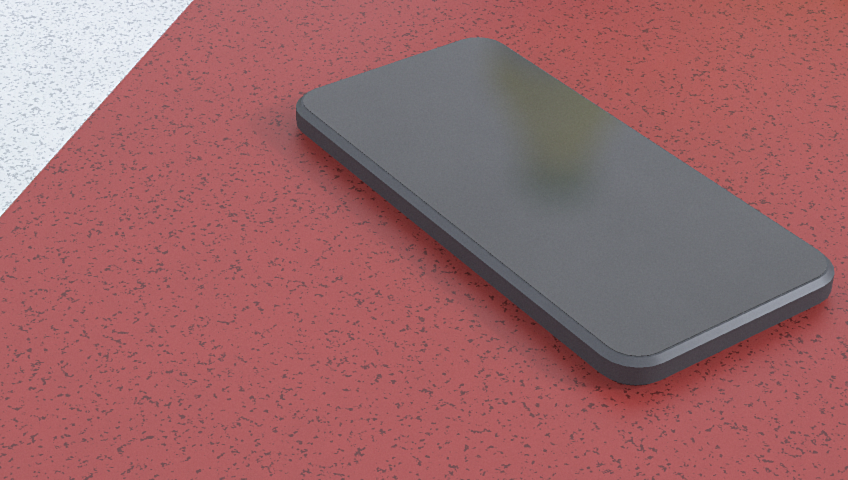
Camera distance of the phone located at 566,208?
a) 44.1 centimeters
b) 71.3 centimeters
a
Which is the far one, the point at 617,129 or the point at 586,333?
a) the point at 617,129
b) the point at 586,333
a
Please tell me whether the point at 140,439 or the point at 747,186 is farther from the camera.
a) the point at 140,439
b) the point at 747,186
b
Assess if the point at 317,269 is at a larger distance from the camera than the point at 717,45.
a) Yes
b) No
b
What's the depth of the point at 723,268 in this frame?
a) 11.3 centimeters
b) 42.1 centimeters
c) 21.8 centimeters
b
